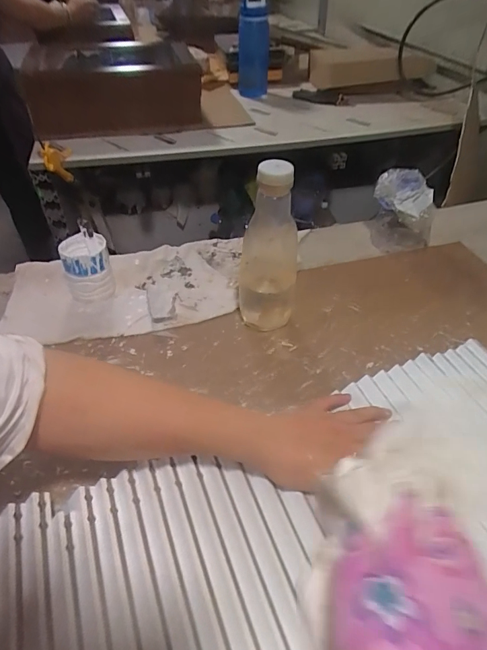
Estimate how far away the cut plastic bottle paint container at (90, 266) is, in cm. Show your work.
Opposite edges: (80, 231), (97, 301)
Real size ≈ 11.0 cm
Size in the image = √((97 - 80)² + (301 - 231)²) = 72 px
Focal length ≈ 410 px
Distance = focal length × real size / size in the image = 410 × 11.0 / 72 = 62.6 cm
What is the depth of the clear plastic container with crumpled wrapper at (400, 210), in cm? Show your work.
Opposite edges: (400, 168), (400, 251)
Real size ≈ 14.4 cm
Size in the image = 251 - 168 = 83 px
Distance = focal length × real size / size in the image = 410 × 14.4 / 83 = 71.1 cm
